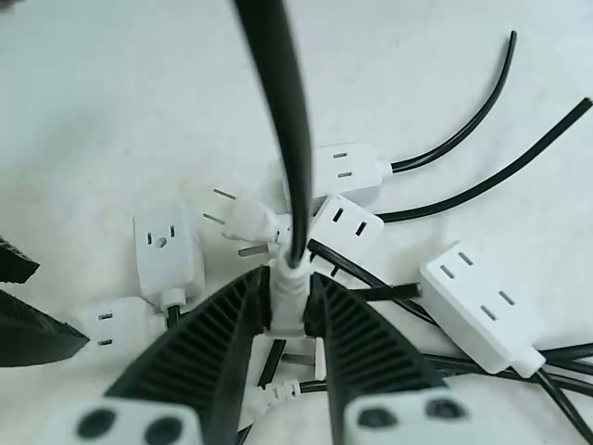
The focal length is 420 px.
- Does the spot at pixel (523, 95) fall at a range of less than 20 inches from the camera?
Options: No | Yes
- Yes
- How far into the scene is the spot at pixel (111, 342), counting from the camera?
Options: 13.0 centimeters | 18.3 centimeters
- 18.3 centimeters
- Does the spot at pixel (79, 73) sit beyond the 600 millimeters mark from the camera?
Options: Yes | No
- No
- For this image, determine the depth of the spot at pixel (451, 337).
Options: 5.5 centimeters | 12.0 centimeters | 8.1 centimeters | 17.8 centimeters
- 17.8 centimeters
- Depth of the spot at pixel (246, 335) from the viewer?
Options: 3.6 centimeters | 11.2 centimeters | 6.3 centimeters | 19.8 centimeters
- 11.2 centimeters
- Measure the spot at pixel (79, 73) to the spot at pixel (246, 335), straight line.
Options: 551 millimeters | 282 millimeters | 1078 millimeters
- 282 millimeters
